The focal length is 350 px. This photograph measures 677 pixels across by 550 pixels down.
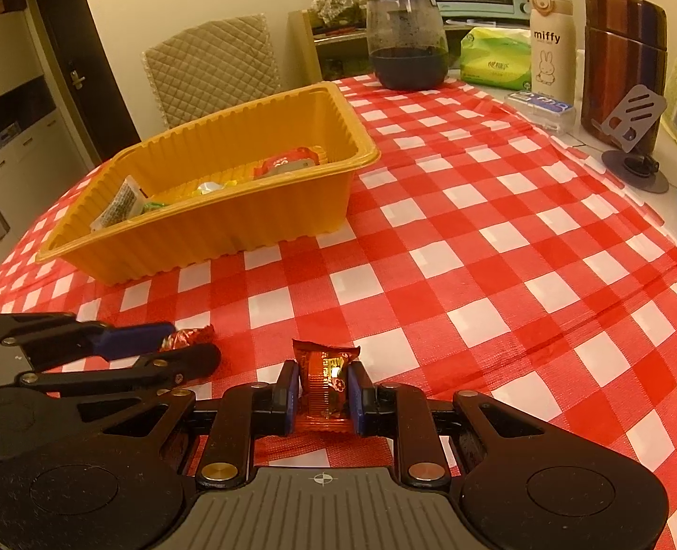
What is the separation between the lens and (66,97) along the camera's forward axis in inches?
81.89

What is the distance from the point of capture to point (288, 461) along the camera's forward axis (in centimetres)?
14.5

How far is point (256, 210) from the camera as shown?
0.23 meters

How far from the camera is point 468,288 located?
0.20m

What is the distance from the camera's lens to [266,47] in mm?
976

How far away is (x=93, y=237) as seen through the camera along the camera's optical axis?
0.20 metres

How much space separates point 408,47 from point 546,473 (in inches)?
21.18

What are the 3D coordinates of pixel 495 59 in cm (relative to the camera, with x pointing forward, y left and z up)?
(46.0, -26.0, 35.4)

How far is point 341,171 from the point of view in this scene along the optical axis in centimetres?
19.6

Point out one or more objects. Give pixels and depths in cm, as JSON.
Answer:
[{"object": "red packet", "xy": [325, 386], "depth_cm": 13.2}]

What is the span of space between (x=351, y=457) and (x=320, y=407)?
3.5cm

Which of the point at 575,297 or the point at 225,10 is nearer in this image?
the point at 575,297

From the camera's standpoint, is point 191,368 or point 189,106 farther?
point 189,106

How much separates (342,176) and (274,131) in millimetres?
189

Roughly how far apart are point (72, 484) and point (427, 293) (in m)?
0.19

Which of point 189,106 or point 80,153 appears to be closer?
point 189,106

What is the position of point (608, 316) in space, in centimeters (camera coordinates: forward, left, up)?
(16.4, -16.2, -2.3)

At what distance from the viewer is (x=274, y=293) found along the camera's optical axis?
22.6 centimetres
